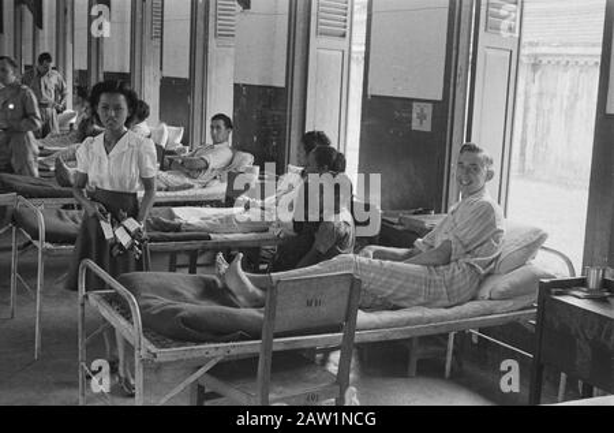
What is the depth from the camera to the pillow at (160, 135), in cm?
963.3
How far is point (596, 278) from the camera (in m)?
4.18
